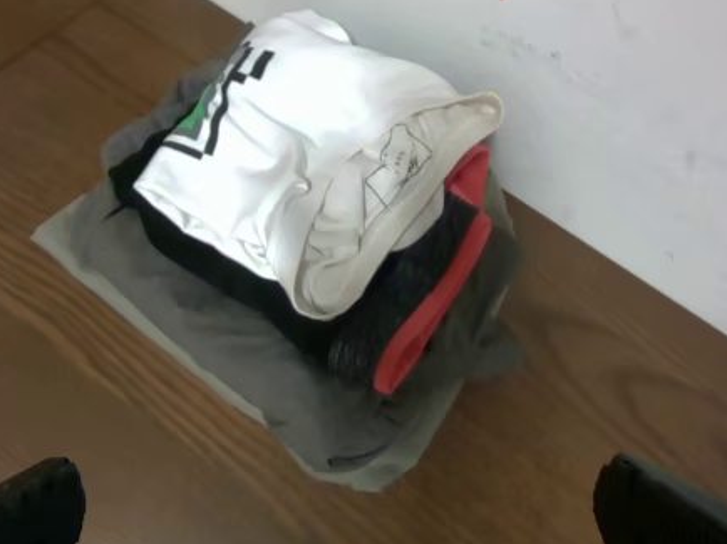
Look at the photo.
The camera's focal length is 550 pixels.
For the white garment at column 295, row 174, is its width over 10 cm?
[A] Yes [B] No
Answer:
A
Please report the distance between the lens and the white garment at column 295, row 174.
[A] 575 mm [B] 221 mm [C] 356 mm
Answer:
C
